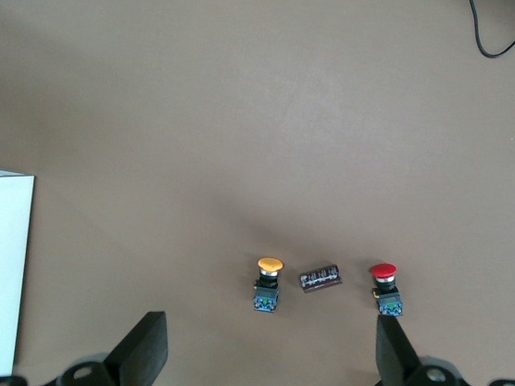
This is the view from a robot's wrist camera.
How far forward along the gripper's axis does the yellow-capped button sit relative to the gripper's fingertips?
=> 38.1 centimetres
Which way to the yellow-capped button from the tool tip, left or right?
=> left
